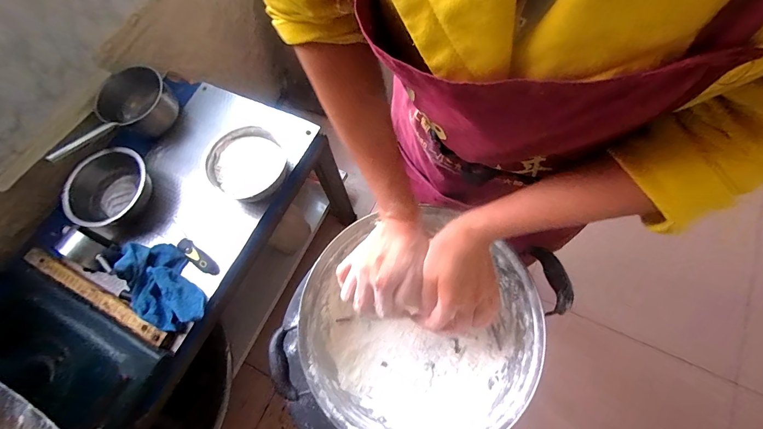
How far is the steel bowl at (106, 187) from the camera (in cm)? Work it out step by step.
Opposite edges: (62, 191), (152, 191)
Real size: about 20.2 cm
Size in pixels = 152 - 62 = 90 px
Focal length: about 360 px
Depth = focal length * real size / size in pixels = 360 * 20.2 / 90 = 80.8 cm
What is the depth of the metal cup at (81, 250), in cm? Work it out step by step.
Opposite edges: (58, 241), (98, 268)
Real size: about 9.5 cm
Size in pixels = sqrt((98 - 58)^2 + (268 - 241)^2) = 48 px
Depth = focal length * real size / size in pixels = 360 * 9.5 / 48 = 71.2 cm
